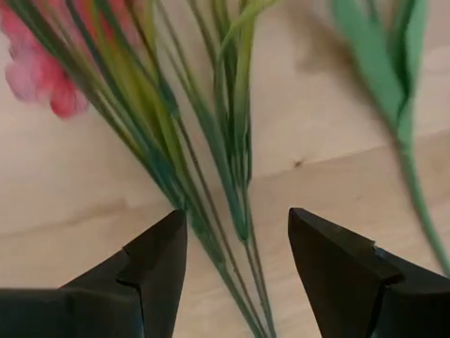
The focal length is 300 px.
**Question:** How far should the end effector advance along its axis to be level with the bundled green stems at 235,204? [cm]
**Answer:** 5.0

